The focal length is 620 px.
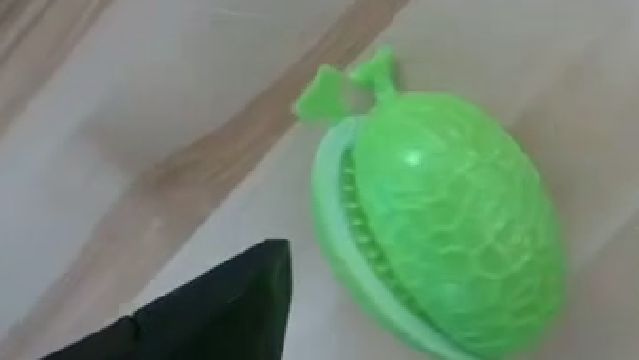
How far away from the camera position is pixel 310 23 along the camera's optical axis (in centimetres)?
17.5

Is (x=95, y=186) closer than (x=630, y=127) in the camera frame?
No

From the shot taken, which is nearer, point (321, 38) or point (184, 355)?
point (184, 355)

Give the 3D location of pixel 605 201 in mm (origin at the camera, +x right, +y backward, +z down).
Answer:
(84, -170, 7)

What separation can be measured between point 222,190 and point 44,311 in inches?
2.70

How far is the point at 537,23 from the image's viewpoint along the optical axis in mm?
164

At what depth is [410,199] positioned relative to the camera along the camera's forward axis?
13.5 centimetres

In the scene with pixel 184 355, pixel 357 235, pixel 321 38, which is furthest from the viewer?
pixel 321 38

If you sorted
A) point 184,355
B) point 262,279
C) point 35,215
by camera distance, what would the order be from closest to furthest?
point 184,355 < point 262,279 < point 35,215

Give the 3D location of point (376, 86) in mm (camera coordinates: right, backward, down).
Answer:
(16, -174, -27)

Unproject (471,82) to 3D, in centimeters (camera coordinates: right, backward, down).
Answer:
(4.3, -17.0, -2.8)

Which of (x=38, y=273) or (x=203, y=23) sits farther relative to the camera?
(x=38, y=273)

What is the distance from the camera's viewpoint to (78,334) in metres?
0.20

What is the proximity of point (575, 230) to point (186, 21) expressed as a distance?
12.7cm

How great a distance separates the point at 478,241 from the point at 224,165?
0.280 ft

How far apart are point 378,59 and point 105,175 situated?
0.09 meters

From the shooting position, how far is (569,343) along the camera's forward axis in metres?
0.18

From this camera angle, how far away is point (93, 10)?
0.606 feet

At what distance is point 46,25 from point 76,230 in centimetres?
6.0

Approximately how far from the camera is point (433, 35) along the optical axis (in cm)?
17.0

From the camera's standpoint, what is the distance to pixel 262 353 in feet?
0.31

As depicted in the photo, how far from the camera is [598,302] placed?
0.576 ft

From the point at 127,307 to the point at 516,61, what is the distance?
139 millimetres
